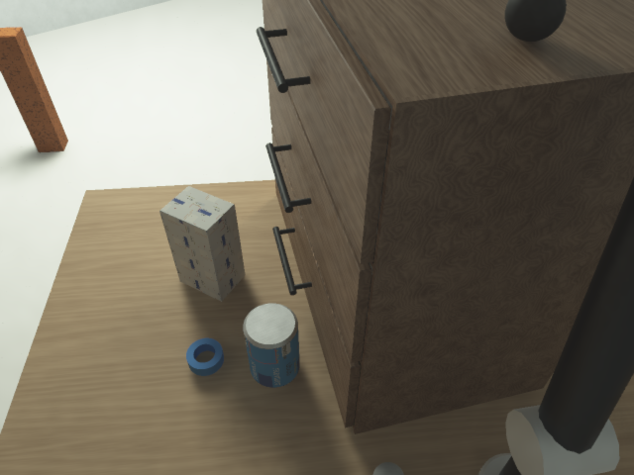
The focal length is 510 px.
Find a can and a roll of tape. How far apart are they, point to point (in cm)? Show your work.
Can: pixel (272, 344), depth ≈ 66.2 cm
Roll of tape: pixel (208, 365), depth ≈ 74.2 cm
Offset across the image ≈ 11.1 cm
Depth offset = 74.2 - 66.2 = 8.0 cm
Total distance = √(offset across the image² + depth offset²) = √(11.1² + 8.0²) = 13.7 cm
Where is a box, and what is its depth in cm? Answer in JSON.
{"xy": [204, 241], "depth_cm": 75.1}
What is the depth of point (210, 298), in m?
0.853
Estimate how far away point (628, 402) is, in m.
0.723
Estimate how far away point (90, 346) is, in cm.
78.6
